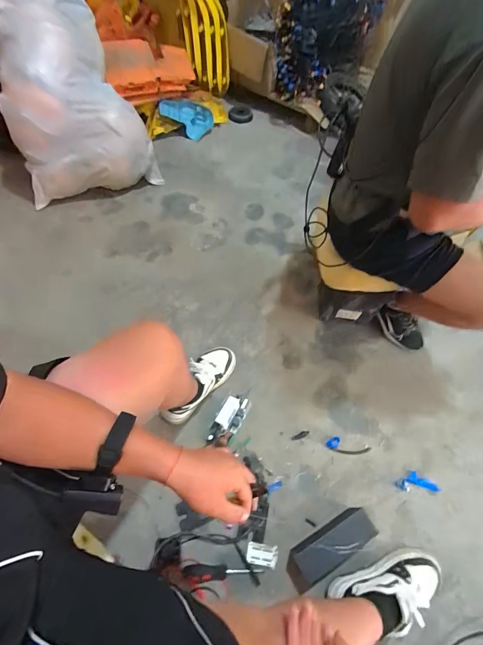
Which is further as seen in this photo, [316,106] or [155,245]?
[316,106]

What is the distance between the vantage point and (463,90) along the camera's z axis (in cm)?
50.5

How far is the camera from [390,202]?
74.4cm

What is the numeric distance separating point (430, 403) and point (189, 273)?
0.968 m

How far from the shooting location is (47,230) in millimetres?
1285

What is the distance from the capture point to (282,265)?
4.193ft

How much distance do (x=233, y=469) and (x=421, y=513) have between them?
75.3cm

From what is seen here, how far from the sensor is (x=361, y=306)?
3.531ft

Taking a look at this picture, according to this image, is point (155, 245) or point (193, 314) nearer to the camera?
point (193, 314)

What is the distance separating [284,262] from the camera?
4.230 ft

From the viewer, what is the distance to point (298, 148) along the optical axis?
1760 mm

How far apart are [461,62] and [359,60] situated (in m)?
1.536

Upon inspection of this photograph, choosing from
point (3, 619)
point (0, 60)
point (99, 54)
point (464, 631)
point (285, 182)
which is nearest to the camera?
point (3, 619)

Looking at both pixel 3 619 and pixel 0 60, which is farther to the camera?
pixel 0 60

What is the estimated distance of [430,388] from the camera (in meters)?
1.069

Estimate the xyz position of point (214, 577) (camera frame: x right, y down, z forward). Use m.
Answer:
(-0.065, 0.630, 0.766)

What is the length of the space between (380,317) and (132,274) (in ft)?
3.040

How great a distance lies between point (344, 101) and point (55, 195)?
1554mm

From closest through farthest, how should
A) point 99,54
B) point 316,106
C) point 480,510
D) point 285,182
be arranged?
point 480,510 < point 99,54 < point 285,182 < point 316,106

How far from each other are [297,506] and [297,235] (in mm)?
1006

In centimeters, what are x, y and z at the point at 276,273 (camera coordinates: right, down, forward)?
(13.9, -18.5, 124.8)

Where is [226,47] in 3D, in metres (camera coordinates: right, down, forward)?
(-0.074, -1.370, 1.623)

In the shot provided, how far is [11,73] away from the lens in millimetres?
1085
